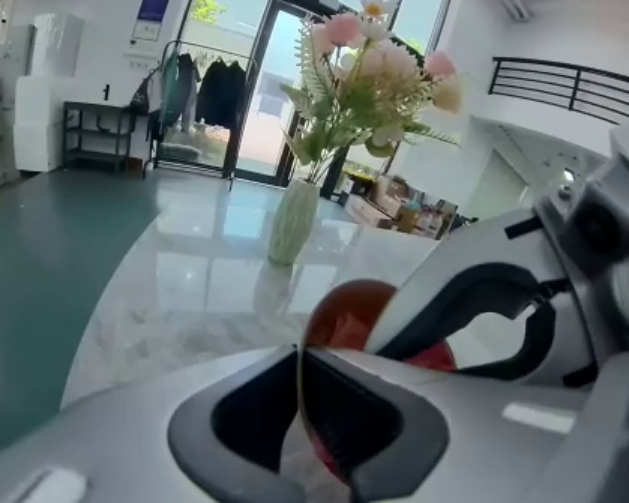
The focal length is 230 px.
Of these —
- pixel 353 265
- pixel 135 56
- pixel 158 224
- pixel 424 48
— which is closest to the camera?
pixel 158 224

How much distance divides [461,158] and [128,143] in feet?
17.402

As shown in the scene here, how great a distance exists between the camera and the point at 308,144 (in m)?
0.228

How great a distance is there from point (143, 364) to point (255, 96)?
3177 mm

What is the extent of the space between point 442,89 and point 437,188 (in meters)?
4.532

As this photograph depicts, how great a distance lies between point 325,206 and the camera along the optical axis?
132.43 inches

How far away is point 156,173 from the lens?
7.428 ft

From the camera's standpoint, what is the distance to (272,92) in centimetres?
251.3

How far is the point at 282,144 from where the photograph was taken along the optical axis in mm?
2957

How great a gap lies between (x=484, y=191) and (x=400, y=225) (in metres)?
3.238

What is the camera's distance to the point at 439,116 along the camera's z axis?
3.172 m

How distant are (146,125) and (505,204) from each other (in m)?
7.792

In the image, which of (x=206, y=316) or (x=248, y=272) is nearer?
(x=206, y=316)

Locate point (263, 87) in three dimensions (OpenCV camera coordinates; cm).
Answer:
(-62.9, -208.9, 244.7)

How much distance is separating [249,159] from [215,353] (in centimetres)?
315.2

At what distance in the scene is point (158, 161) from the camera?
2.446 meters

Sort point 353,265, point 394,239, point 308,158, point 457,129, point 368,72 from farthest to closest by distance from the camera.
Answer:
point 457,129 > point 394,239 > point 353,265 > point 308,158 > point 368,72

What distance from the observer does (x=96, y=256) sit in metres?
1.020

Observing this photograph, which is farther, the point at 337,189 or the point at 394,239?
the point at 337,189

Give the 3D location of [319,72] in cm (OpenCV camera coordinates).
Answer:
(0.6, -15.1, 16.1)

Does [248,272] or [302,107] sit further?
[248,272]

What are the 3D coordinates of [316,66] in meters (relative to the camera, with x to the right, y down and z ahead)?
(0.004, -0.156, 0.159)

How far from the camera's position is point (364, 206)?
10.611 feet
